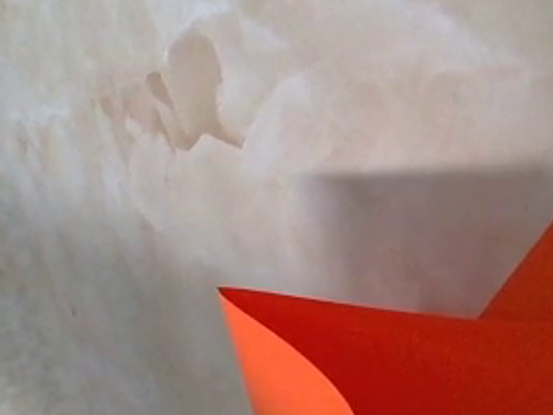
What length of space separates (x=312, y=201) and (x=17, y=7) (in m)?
0.172

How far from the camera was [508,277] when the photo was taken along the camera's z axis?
4.87 inches

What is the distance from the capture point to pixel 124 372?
295 mm

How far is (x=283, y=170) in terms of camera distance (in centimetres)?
17.3

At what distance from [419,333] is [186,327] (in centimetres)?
13.7

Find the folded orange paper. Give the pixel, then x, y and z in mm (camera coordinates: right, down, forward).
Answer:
(477,407), at (27, 27, 104)

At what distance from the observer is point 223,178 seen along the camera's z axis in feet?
0.644

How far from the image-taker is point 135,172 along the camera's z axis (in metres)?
0.242

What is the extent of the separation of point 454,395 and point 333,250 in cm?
6.3

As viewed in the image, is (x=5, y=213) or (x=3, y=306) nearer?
(x=5, y=213)

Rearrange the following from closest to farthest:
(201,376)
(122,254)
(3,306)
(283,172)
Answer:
(283,172), (201,376), (122,254), (3,306)

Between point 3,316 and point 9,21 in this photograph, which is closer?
point 9,21

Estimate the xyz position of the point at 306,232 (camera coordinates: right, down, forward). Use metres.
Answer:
(0.007, 0.005, 0.171)

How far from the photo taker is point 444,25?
12.4 centimetres

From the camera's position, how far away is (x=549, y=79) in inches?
4.31

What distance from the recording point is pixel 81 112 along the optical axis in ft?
0.877

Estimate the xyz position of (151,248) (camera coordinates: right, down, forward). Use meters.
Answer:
(-0.036, 0.013, 0.246)

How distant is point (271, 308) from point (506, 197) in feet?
0.135
